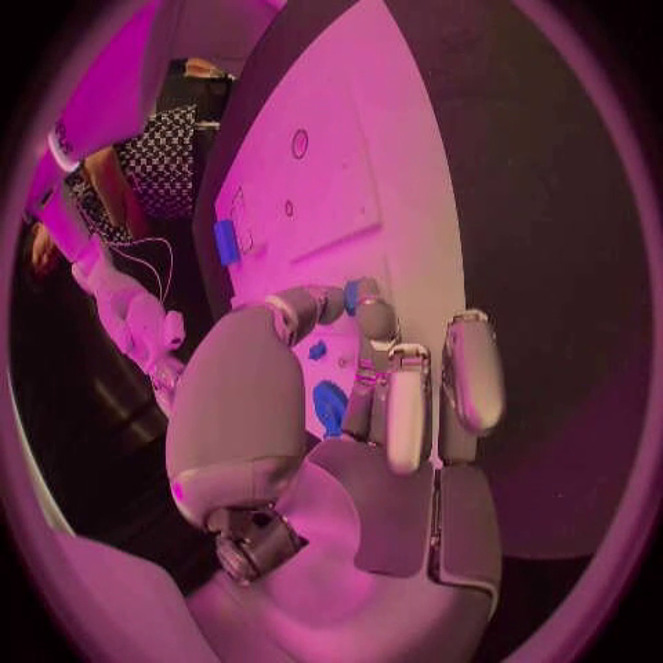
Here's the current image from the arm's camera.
In the depth comparison of the spot at pixel <310, 379> and the spot at pixel <388, 162>, the closer one is the spot at pixel <388, 162>.
The z-distance from the camera to the spot at pixel <322, 398> is 222 millimeters.
The picture puts the spot at pixel <290, 189> at a depth of 159 millimeters.
Of the spot at pixel <452, 212> and the spot at pixel <339, 402>, nearest the camera position is the spot at pixel <452, 212>.
The distance between the camera and the spot at pixel <397, 198> comes out to 111 millimeters.
From the spot at pixel <310, 379> to the spot at pixel <397, 198> it is 204 millimeters.
